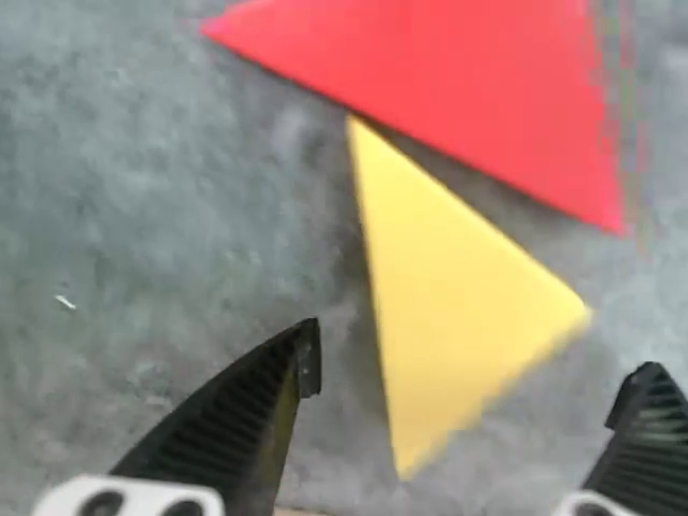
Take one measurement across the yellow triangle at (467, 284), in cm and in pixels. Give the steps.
Physical span ~ 4.4 cm
Opposite edges: (373, 298), (551, 273)
Span in pixels = sqrt((551 - 373)**2 + (298 - 273)**2) = 180 px
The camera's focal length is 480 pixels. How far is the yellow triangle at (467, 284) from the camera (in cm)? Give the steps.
Distance from the camera = focal length * physical span / span in pixels = 480 * 4.4 / 180 = 11.7 cm
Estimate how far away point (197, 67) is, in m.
0.11
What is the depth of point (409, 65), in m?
0.10
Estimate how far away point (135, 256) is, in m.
0.13
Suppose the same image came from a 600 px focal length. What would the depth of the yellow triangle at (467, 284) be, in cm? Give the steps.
Distance from the camera = focal length * physical span / span in pixels = 600 * 4.4 / 180 = 14.7 cm
